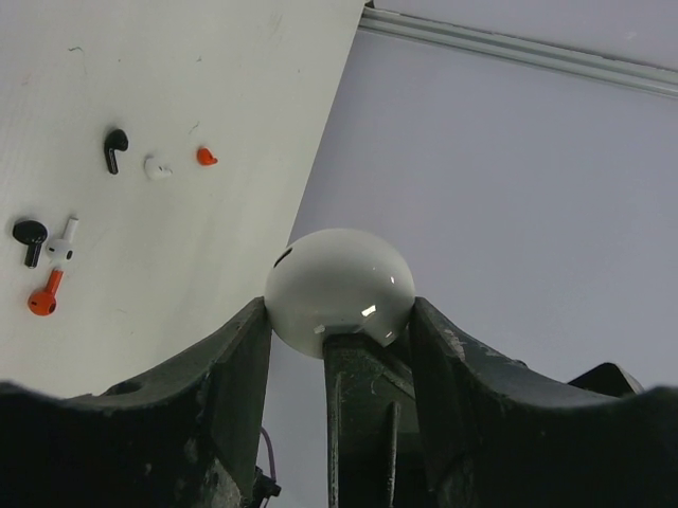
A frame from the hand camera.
What forward advance puts the fingertips level with the white earbud at 59,248?
(A) 1.5 inches
(B) 3.9 inches
(C) 2.4 inches
-> (B) 3.9 inches
What's the sideways correction so the jaws line up with the white earbud at 59,248?
(A) right 7.4 inches
(B) left 7.4 inches
-> (B) left 7.4 inches
